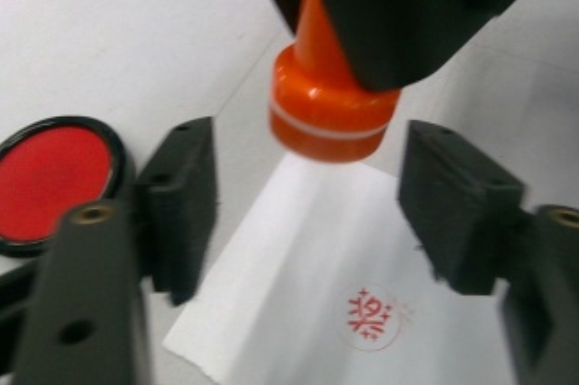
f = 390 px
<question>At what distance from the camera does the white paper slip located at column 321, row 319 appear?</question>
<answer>14.0 cm</answer>
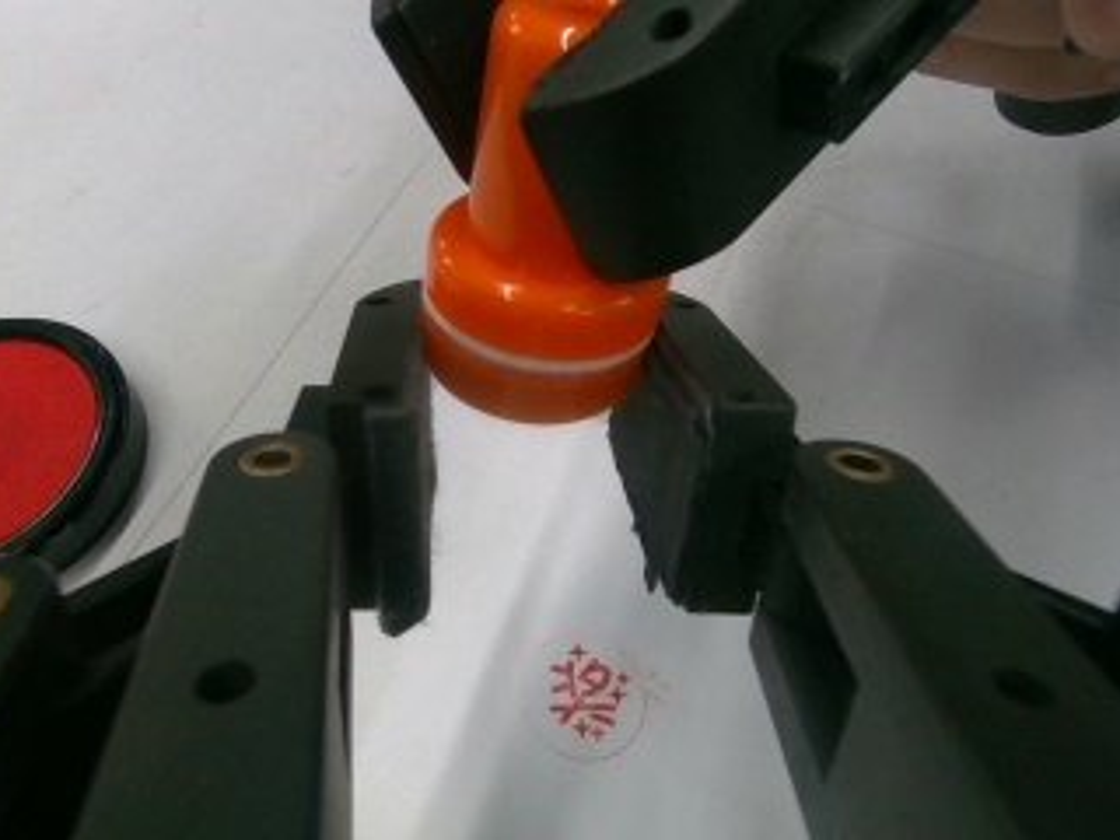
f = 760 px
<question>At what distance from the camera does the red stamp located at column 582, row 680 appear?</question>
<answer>14.9 cm</answer>
